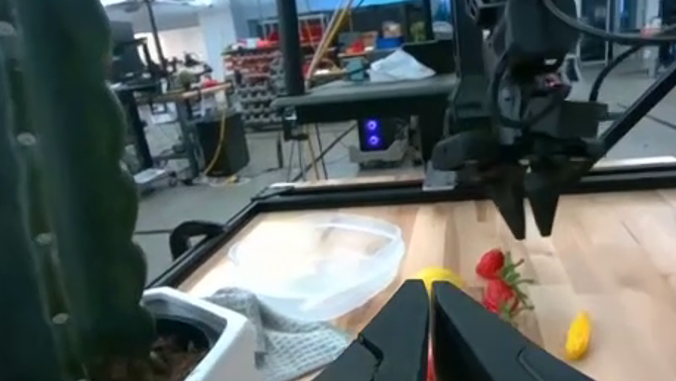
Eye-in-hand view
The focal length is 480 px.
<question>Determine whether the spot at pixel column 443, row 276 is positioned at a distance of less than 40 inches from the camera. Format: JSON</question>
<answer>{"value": true}</answer>
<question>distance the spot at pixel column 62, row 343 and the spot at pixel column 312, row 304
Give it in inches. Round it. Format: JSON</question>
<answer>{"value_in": 12}</answer>
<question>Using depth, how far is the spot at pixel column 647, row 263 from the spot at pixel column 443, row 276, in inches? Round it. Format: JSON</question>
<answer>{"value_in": 9}</answer>
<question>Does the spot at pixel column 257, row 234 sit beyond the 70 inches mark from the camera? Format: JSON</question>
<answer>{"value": false}</answer>
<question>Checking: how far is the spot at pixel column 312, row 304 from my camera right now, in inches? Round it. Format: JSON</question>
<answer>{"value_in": 18}</answer>
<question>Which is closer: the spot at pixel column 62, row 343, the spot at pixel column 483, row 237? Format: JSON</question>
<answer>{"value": "spot at pixel column 62, row 343"}</answer>
